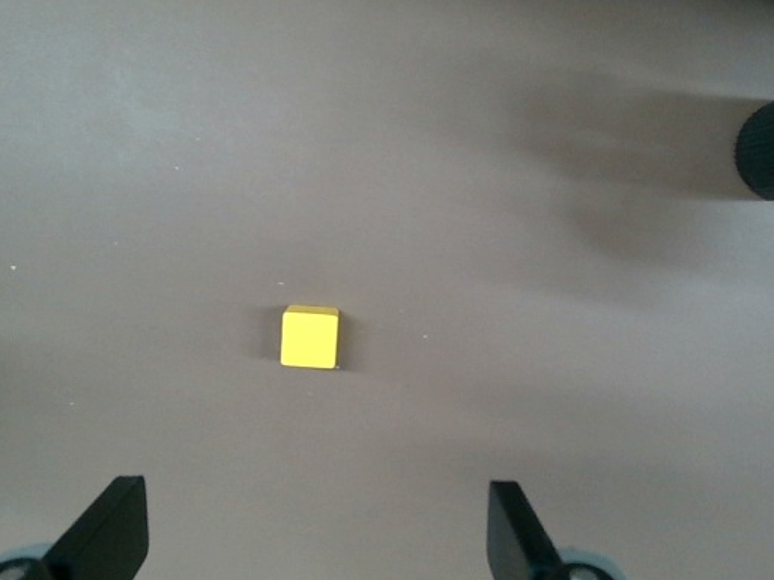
gap fingertips the block ... 14 in.
